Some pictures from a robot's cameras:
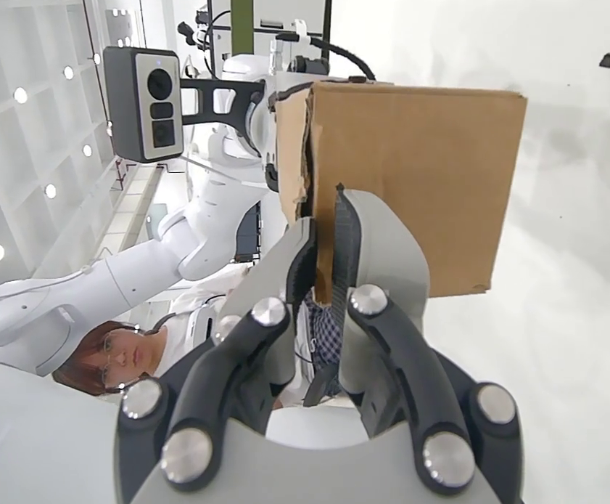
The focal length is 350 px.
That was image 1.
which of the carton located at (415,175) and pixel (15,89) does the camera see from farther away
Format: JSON {"result": "pixel (15,89)"}
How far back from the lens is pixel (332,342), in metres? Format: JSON {"result_m": 0.895}
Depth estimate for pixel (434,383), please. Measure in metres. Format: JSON {"result_m": 0.068}
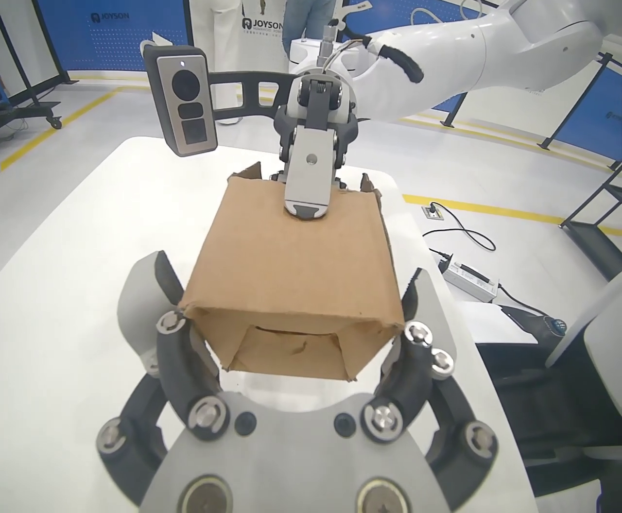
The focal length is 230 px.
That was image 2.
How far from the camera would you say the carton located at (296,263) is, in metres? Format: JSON {"result_m": 0.094}
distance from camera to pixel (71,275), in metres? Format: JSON {"result_m": 0.263}
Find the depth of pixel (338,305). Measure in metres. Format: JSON {"result_m": 0.083}
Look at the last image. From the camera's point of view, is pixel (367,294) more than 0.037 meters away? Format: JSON {"result": true}
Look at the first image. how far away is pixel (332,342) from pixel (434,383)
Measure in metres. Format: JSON {"result_m": 0.852}
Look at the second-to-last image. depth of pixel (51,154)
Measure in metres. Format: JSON {"result_m": 4.863}
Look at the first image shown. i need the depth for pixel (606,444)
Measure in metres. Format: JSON {"result_m": 0.186}
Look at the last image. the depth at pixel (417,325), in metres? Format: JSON {"result_m": 0.084}
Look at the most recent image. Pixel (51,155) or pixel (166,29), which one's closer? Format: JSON {"result": "pixel (51,155)"}
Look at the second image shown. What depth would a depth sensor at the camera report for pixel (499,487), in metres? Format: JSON {"result_m": 0.189}
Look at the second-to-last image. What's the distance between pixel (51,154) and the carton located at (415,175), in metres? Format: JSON {"result_m": 6.113}
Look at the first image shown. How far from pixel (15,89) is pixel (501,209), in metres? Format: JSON {"result_m": 5.837}
